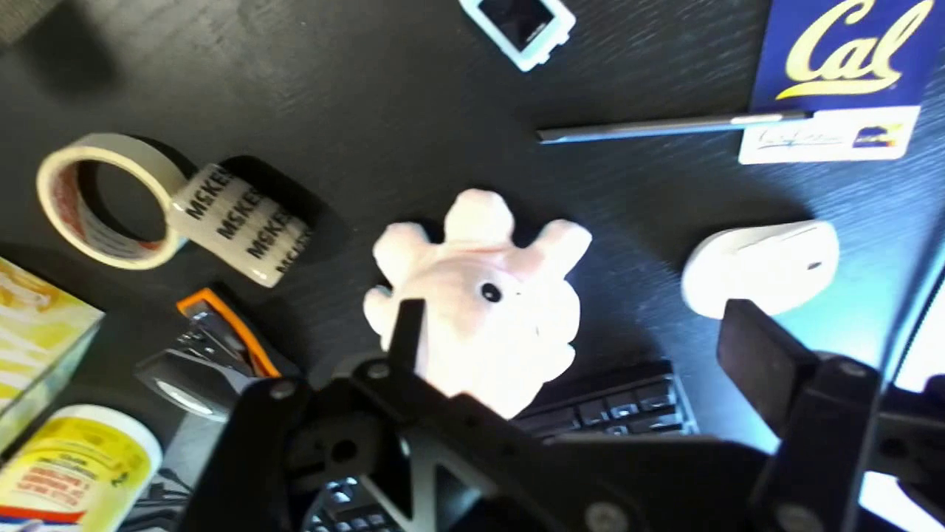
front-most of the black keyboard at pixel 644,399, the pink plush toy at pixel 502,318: pink plush toy
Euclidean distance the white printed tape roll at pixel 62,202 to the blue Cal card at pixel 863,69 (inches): 19.7
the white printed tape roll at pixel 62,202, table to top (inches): 1.2
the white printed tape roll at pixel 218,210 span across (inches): 2.0
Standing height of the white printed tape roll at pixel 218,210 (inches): 1.6
